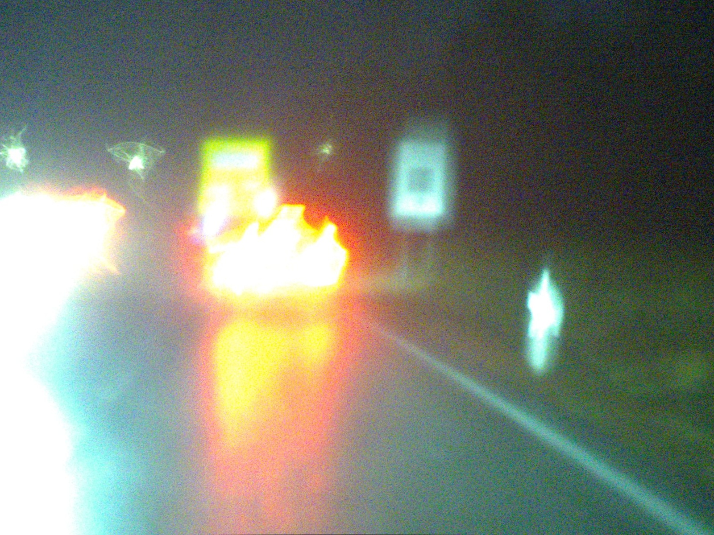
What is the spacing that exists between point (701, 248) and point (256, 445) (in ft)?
58.4

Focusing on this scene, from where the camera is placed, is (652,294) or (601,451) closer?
(601,451)

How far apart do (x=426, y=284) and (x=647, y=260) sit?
7.35 m

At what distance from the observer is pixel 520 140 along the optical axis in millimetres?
35948

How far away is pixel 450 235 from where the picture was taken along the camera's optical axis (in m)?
36.0

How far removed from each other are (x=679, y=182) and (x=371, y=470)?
1969cm

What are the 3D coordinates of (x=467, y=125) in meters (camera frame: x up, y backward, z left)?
(3.32, -35.94, -2.59)

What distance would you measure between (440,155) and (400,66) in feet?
7.48

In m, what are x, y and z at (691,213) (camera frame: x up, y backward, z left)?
(0.98, -27.70, -6.04)

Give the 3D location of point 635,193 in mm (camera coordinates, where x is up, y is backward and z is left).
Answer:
(1495, -31227, -5673)

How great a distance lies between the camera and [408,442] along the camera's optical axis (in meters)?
11.2

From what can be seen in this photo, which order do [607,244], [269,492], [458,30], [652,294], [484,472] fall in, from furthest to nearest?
[458,30] > [607,244] > [652,294] > [484,472] > [269,492]

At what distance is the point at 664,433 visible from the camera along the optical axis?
456 inches

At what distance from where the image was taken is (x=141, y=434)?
1159 centimetres

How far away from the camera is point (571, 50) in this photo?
36.0 meters

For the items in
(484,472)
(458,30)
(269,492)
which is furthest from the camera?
(458,30)

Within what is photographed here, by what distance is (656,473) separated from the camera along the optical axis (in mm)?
9653

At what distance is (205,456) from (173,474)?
2.89ft

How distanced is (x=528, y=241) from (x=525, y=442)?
2935 centimetres

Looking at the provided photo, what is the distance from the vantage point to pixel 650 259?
29.6 metres

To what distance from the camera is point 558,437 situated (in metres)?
11.6

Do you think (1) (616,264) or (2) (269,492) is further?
(1) (616,264)

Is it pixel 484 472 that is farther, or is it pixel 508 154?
pixel 508 154
